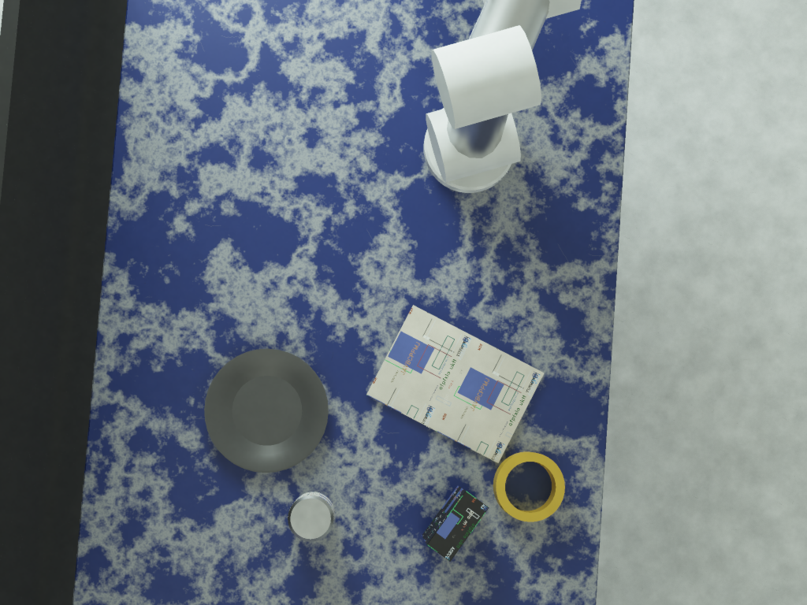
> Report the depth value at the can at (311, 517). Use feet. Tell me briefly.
The can at (311, 517) sits about 7.2 feet away.
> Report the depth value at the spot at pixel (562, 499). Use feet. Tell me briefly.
The spot at pixel (562, 499) sits about 7.4 feet away.
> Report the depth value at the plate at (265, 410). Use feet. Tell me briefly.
The plate at (265, 410) sits about 7.6 feet away.
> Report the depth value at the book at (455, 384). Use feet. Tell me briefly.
The book at (455, 384) sits about 7.6 feet away.
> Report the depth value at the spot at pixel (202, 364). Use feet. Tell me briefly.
The spot at pixel (202, 364) sits about 7.6 feet away.
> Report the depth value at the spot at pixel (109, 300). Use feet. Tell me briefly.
The spot at pixel (109, 300) sits about 7.6 feet away.
